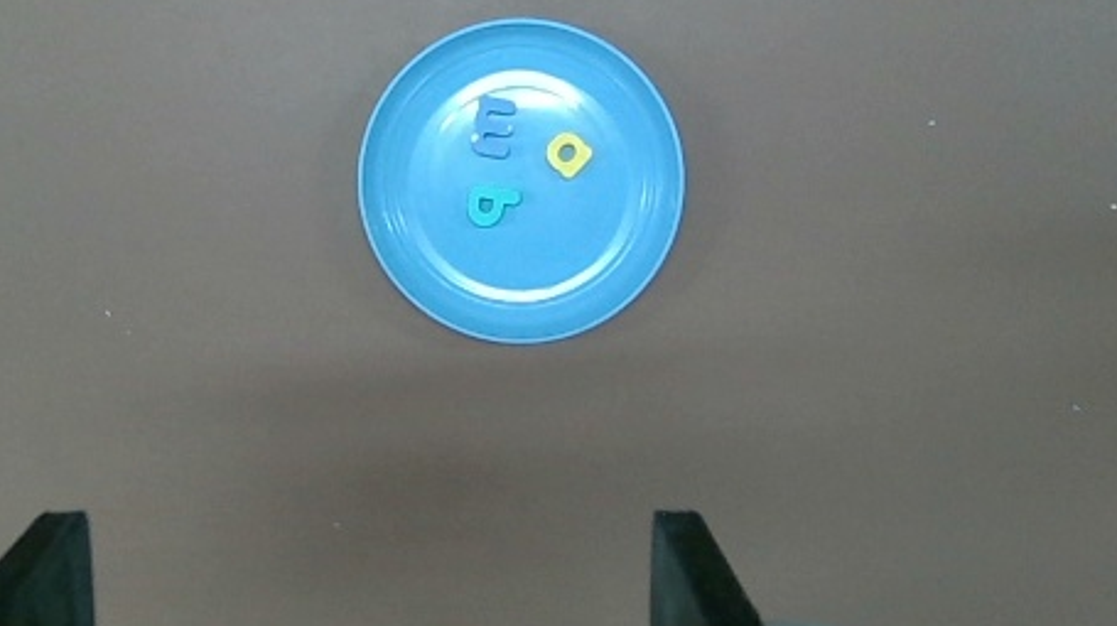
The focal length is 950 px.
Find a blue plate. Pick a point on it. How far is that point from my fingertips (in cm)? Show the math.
Where the fingertips would meet: at (375, 532), depth: about 16.4 cm
Blue plate: at (612, 273), depth: about 58.8 cm
Ahead = object depth - fingertip depth = 58.8 - 16.4 = 42.4 cm
Right of the fingertips: about 12.0 cm
Down from the fingertips: about 0.0 cm
Distance = sqrt(ahead^2 + right^2 + down^2) = sqrt(42.4^2 + 12.0^2 + 0.0^2) = 44.1 cm
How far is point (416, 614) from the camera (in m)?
0.617
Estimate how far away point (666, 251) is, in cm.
57.5
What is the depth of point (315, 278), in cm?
61.3
